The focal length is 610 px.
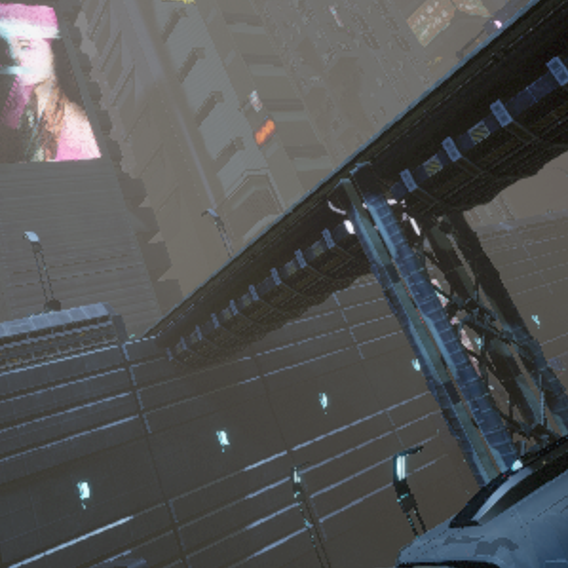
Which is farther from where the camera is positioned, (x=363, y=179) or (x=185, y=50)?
(x=185, y=50)

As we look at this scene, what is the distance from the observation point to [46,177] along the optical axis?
37.7 meters

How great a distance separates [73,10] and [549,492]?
50772mm

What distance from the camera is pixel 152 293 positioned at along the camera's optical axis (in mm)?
38946

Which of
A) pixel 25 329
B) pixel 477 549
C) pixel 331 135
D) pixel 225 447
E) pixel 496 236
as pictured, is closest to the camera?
pixel 25 329

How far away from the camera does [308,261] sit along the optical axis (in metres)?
17.9

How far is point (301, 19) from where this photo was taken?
73929mm

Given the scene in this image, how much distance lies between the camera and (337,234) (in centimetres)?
1689

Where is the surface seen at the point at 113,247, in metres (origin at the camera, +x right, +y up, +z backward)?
(-11.23, 2.44, -38.63)

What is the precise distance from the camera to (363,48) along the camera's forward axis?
2817 inches

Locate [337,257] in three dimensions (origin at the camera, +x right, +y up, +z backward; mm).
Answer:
(1380, 852, -17391)

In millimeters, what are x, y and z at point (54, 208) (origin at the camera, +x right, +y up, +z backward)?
(-14844, 4907, -37210)

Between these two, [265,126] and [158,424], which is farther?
[265,126]

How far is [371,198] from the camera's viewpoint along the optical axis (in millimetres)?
15750

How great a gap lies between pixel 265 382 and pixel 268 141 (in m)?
37.9

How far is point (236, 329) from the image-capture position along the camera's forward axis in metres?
21.9

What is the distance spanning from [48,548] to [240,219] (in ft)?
148

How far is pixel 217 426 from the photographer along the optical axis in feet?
85.5

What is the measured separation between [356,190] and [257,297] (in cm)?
469

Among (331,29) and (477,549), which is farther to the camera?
(331,29)

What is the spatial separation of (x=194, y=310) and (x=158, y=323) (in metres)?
2.70

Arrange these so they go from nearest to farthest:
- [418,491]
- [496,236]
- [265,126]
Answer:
1. [418,491]
2. [496,236]
3. [265,126]

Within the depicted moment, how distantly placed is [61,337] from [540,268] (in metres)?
32.7
